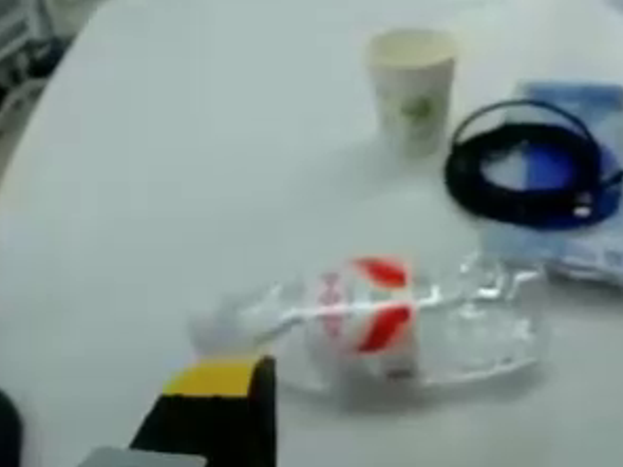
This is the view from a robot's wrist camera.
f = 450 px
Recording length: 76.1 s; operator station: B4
[request] Does the camera see pixel (446,53) from a shorter distance than the white table located at (197,121)?
[reply] Yes.
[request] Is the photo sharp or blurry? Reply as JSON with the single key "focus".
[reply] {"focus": "blurry"}
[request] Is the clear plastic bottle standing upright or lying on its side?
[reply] The bottle is lying on its side.
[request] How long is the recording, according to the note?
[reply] The recording is 76.1 s long.
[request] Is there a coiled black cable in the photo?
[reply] Yes, there is.
[request] Work out which of pixel (317,119) and the paper cup located at (412,85) is closer to the camera.
[reply] The paper cup located at (412,85).
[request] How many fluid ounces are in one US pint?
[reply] 16 fluid ounces
